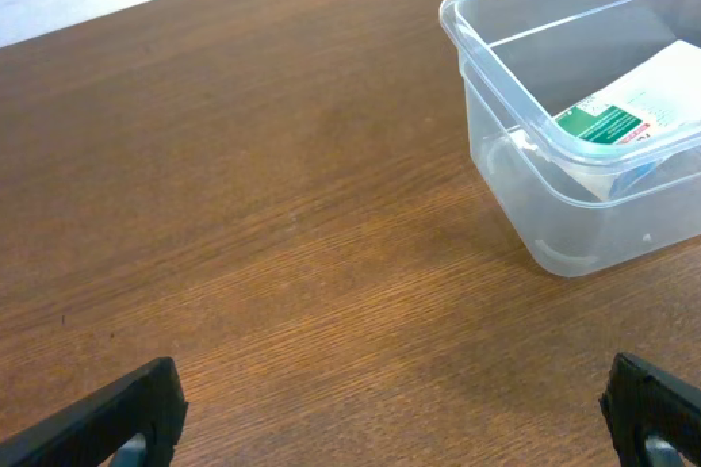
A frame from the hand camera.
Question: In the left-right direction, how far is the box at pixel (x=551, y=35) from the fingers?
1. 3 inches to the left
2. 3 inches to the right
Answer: 2

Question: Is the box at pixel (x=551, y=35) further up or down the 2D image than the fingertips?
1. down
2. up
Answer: 2

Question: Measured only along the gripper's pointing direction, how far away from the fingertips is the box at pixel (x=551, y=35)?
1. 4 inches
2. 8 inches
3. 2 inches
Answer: 2

